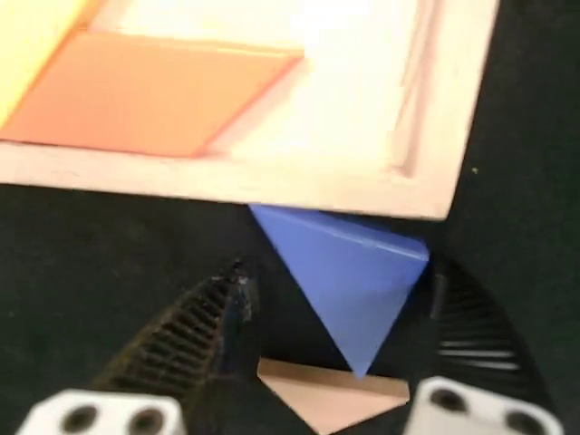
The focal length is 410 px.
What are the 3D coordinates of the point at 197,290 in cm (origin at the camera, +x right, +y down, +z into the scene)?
(-2.3, 2.1, 10.8)

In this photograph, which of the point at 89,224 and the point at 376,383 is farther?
the point at 376,383

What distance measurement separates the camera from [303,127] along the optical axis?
0.103 metres

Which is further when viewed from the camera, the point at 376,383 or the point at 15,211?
the point at 376,383

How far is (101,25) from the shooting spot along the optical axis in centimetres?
9.3

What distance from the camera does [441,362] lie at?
0.286ft

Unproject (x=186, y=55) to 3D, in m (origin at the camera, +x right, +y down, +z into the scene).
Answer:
(-0.022, -0.034, 0.092)

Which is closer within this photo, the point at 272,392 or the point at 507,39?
the point at 507,39

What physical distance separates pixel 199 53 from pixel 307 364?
104 mm

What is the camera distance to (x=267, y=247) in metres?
0.120

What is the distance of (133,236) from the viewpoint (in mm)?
119

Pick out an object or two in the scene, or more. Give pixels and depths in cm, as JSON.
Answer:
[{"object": "dark blue triangle", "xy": [348, 272], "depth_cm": 11.4}]

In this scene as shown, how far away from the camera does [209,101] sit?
9.6 centimetres

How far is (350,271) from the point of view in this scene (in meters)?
0.114

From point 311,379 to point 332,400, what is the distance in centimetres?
1.0

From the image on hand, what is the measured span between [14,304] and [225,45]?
105 mm

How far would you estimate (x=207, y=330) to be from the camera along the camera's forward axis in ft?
0.316

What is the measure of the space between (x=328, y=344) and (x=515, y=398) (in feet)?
0.222
